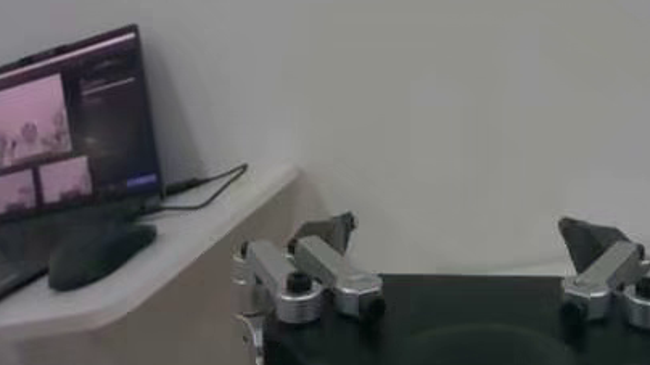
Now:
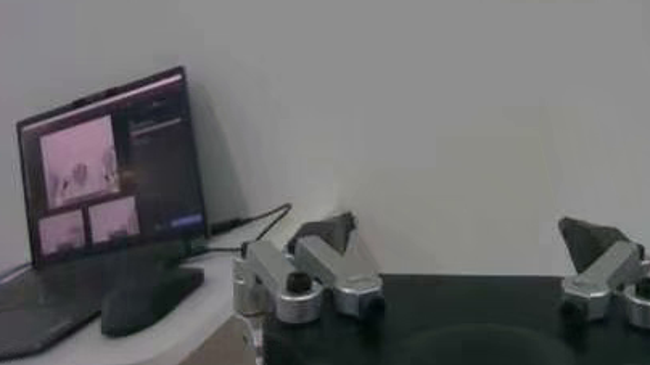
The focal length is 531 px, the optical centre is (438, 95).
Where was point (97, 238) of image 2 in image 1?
[48, 198]
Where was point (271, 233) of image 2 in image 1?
[225, 193]
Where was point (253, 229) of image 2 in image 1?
[209, 189]
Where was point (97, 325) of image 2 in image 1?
[45, 280]
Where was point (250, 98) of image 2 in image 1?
[206, 59]
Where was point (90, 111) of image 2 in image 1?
[39, 69]
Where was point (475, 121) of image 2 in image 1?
[431, 85]
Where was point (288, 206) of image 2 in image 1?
[245, 167]
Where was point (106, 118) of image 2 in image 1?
[56, 76]
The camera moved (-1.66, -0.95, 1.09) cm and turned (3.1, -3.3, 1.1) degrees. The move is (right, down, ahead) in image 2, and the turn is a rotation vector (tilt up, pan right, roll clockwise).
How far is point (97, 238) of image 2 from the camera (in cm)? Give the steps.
Same point in image 1: (48, 198)
Lens distortion: small
Corrected for the turn = (48, 198) rotated by (-3.1, 3.3, -1.1) degrees = (91, 231)
Shift in y = 231 - 238 = -7 px, too small to triangulate
Estimated depth ≈ 81.8 cm
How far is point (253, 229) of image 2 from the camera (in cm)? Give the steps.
Same point in image 1: (209, 189)
Lens distortion: small
Corrected for the turn = (209, 189) rotated by (-3.1, 3.3, -1.1) degrees = (244, 221)
Shift in x = 244 - 253 = -9 px, too small to triangulate
Estimated depth ≈ 74.3 cm
